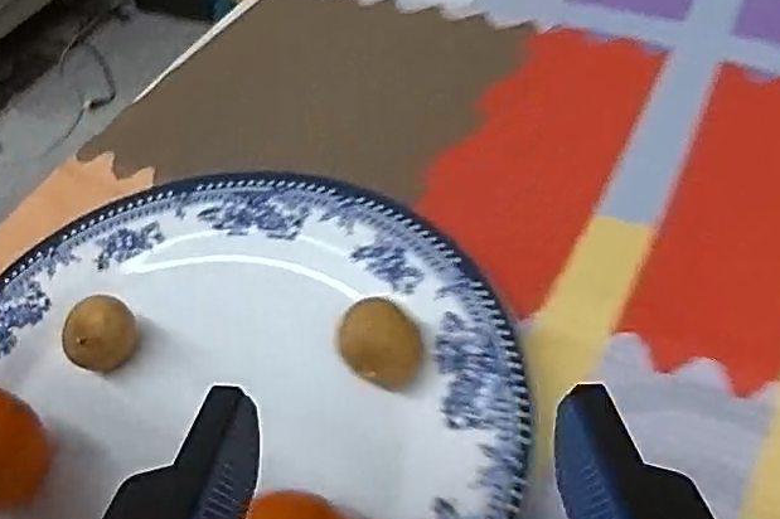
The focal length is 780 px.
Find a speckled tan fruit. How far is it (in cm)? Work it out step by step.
Pixel: (377, 338)
Edges: (348, 311), (414, 377)
Size in the image = sqrt((414 - 348)**2 + (377 - 311)**2) = 93 px
True size ~ 2.8 cm
Depth = focal length * true size / size in the image = 780 * 2.8 / 93 = 23.5 cm
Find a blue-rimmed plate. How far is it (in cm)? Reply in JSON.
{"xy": [237, 275], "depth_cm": 27.8}
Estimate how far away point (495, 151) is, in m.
0.32
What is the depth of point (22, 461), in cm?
20.6
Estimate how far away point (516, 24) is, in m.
0.39
